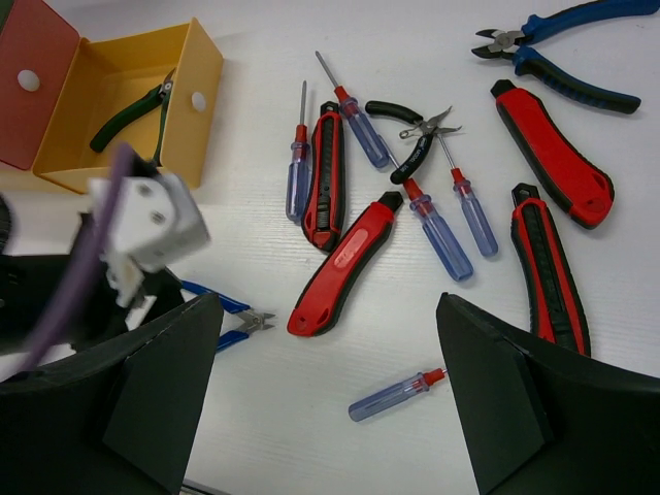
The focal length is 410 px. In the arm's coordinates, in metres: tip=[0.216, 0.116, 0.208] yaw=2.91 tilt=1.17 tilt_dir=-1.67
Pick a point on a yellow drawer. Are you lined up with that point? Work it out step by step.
Yellow drawer: pixel (201, 88)
Spot straight below the gripper: (410, 339)
Offset right in the picture ≈ -0.214 m
Offset up in the picture ≈ 0.284 m
Picture right, in the arm's axes = (cos(yaw), sin(yaw)) = (cos(2.91), sin(2.91)) = (-0.973, 0.230)
Picture up, in the arm's axes = (-sin(yaw), cos(yaw)) = (-0.230, -0.973)
Move = offset right × picture right + offset up × picture up = -0.214 × (-0.973, 0.230) + 0.284 × (-0.230, -0.973) = (0.143, -0.326) m
New position = tip + move = (0.216, 0.116) + (0.143, -0.326) = (0.359, -0.210) m
Distance to move = √(0.143² + (-0.326)²) = 0.356 m
Lined up (within 0.02 m)? 0.356 ≥ 0.02, so no
